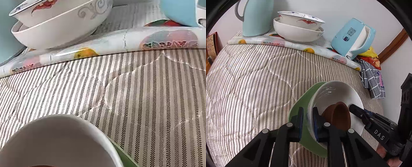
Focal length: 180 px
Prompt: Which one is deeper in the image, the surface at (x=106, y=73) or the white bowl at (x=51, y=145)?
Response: The surface at (x=106, y=73).

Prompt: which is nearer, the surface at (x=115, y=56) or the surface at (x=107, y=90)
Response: The surface at (x=107, y=90).

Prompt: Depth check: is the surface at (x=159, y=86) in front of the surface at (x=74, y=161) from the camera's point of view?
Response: No.

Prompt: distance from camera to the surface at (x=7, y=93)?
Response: About 31.1 cm.

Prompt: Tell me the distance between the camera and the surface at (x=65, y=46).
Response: About 29.7 cm.

